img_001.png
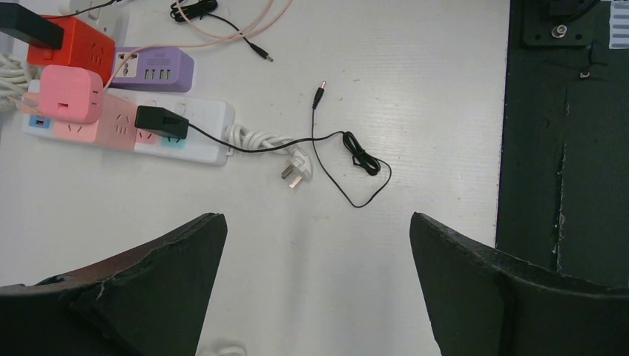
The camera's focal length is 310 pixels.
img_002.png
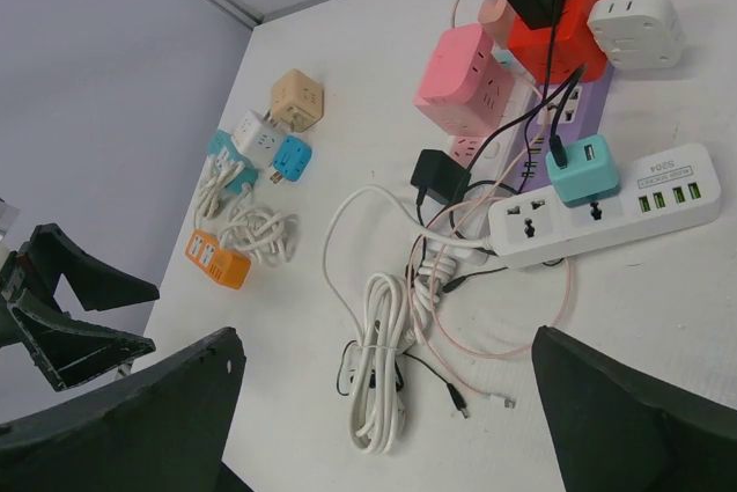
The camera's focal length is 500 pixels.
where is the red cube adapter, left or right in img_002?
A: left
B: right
B
